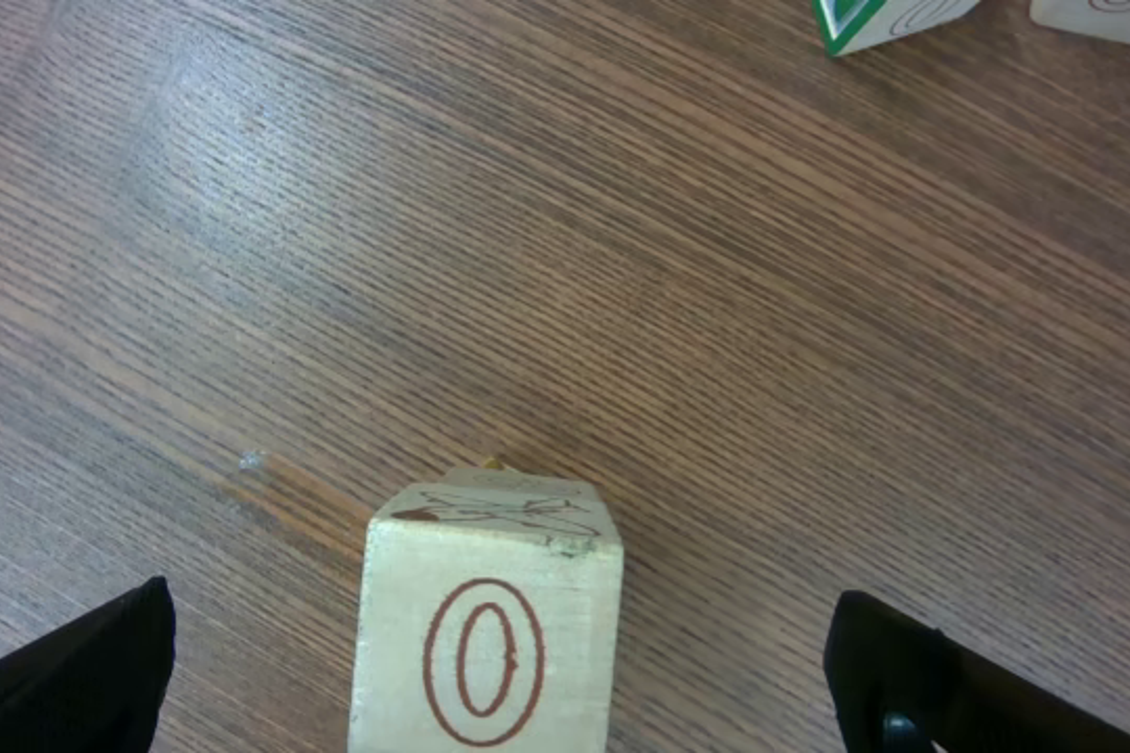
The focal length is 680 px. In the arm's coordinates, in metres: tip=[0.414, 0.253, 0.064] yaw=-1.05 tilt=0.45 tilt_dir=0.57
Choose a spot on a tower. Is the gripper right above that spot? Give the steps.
Tower: pixel (490, 636)
Where the gripper would land: (498, 623)
Gap right in the image ≈ 0.000 m
Gap up in the image ≈ 0.004 m
Image right, in the arm's axes = (cos(yaw), sin(yaw)) = (cos(-1.05), sin(-1.05)) = (0.498, -0.867)
Image up, in the arm's axes = (-sin(yaw), cos(yaw)) = (0.867, 0.498)
Move = gap right × image right + gap up × image up = 0.000 × (0.498, -0.867) + 0.004 × (0.867, 0.498) = (0.003, 0.002) m
New position = tip + move = (0.414, 0.253) + (0.003, 0.002) = (0.417, 0.255) m
Distance to move = √(0.003² + 0.002²) = 0.004 m
Lined up (within 0.02 m)? 0.004 < 0.02, so yes
